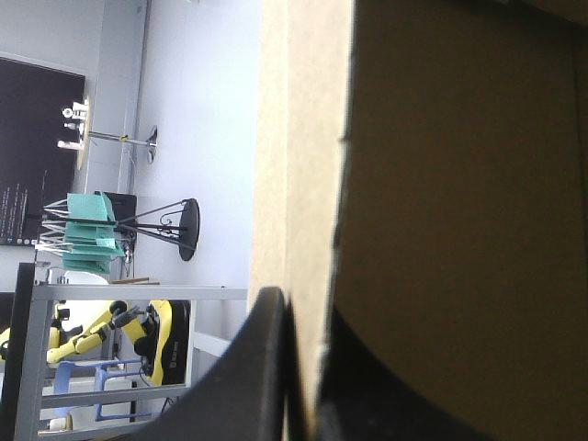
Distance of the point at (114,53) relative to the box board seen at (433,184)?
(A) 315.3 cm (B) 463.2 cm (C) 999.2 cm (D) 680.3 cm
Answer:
B
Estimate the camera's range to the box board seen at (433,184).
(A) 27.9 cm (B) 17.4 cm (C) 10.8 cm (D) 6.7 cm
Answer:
B
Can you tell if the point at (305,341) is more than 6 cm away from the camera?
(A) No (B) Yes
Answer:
B
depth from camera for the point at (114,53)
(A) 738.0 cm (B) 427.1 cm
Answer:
B
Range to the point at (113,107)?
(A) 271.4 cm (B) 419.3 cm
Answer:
B
